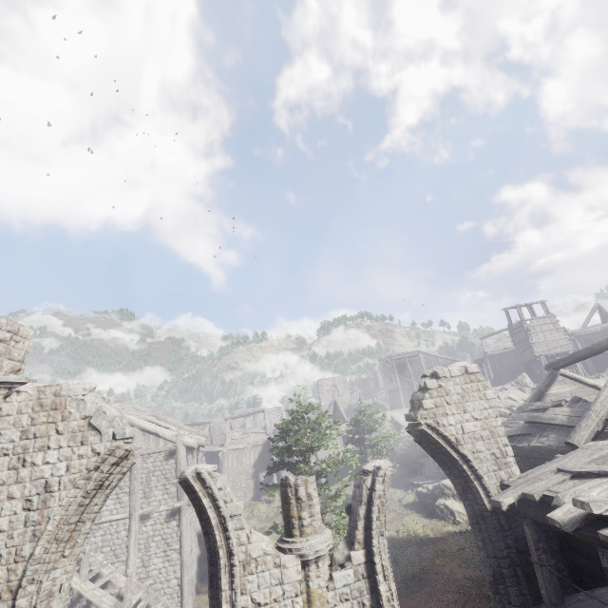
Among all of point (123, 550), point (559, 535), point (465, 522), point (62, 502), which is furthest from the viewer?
point (465, 522)

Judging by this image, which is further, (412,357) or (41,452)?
(412,357)

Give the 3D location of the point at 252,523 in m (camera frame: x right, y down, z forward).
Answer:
(-4.09, 17.37, 24.02)

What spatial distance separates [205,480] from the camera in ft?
23.9

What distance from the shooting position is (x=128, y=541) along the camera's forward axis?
1545 centimetres

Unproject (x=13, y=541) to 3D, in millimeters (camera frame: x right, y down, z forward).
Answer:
(-6150, 5042, 6441)

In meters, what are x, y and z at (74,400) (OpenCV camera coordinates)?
(-5.76, 2.42, 7.64)

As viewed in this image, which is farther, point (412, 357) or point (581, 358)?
point (412, 357)

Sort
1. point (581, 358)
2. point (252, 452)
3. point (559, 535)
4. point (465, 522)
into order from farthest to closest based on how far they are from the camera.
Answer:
point (252, 452)
point (465, 522)
point (581, 358)
point (559, 535)

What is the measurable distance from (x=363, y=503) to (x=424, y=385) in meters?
4.18

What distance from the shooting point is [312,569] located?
7.24m

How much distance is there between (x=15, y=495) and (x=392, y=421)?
43731 mm

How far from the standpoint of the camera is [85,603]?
1443cm

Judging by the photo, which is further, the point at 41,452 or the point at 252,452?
the point at 252,452

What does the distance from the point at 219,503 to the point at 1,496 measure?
15.5ft

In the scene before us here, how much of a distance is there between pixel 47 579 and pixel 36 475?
2051 mm

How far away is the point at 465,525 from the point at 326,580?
15.1 meters

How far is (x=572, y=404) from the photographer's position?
11016mm

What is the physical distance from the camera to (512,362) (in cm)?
3994

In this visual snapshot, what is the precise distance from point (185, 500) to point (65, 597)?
423 inches

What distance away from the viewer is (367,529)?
7.92 meters

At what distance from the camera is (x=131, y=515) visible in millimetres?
15836

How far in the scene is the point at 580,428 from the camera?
9031 mm
